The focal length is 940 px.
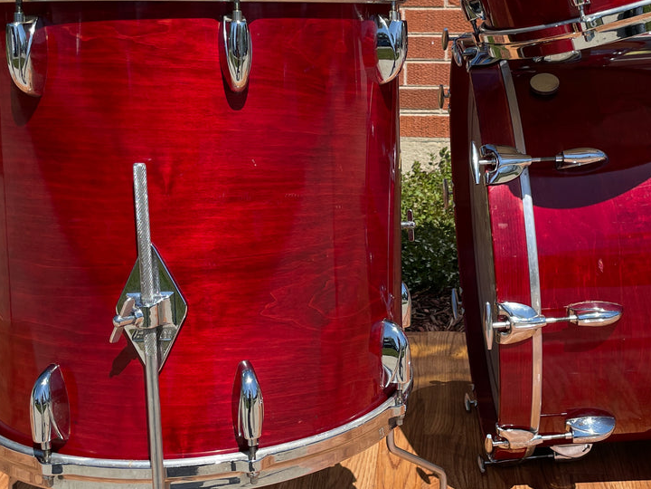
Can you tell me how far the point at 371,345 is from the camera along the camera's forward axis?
1.63m

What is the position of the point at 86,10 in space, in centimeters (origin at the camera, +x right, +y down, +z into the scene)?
(-34, -33, 135)

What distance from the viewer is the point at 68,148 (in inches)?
55.5

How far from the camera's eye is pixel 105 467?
1.50 m

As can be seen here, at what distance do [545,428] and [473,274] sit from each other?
1.67 ft

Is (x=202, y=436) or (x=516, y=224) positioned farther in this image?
(x=516, y=224)

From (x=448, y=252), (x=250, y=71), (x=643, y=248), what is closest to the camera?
(x=250, y=71)

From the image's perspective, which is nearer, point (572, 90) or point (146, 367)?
point (146, 367)

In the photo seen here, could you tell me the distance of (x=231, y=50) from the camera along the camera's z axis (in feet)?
4.43

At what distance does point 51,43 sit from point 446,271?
1.92m

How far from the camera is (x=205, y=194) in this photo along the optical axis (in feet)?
4.60

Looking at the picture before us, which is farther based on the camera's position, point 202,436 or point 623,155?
point 623,155

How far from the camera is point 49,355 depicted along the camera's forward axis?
1507mm

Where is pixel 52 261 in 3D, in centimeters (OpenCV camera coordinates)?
(-41, 2, 146)

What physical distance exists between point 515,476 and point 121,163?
1.21 m

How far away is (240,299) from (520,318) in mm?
595

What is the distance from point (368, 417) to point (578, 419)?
505mm

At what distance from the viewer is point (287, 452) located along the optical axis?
152 cm

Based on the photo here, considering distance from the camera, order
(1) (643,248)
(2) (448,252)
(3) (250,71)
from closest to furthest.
(3) (250,71)
(1) (643,248)
(2) (448,252)

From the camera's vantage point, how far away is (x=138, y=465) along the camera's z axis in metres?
1.49

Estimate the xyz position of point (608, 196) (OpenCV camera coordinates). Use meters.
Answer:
(0.55, -0.09, 1.79)

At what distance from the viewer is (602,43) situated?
1.64 m

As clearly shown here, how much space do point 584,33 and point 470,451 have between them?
1.05 m
